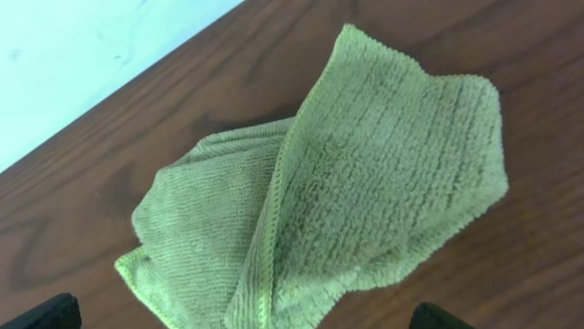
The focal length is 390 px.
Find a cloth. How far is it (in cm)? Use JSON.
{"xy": [309, 202], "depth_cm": 15.5}
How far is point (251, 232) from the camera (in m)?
0.160
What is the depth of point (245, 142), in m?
0.190
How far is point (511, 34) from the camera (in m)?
0.185
